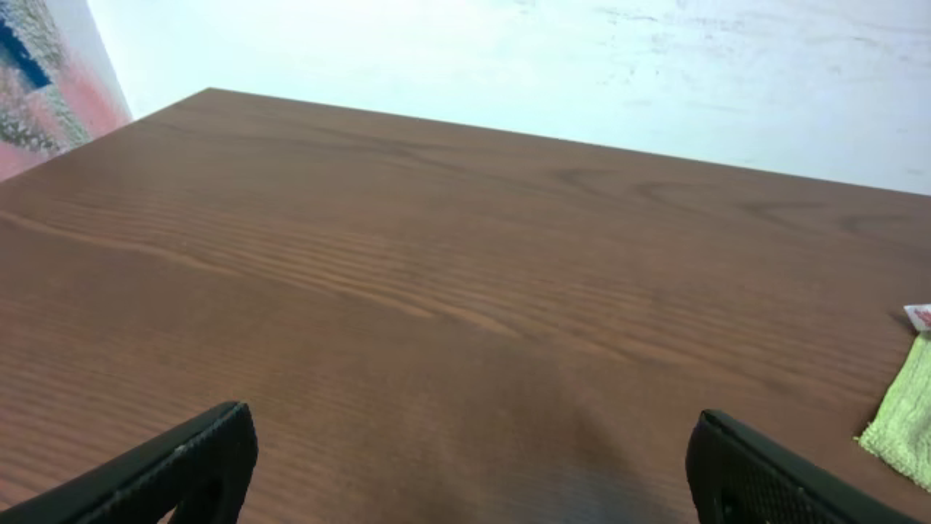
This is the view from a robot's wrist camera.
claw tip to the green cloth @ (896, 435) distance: 32cm
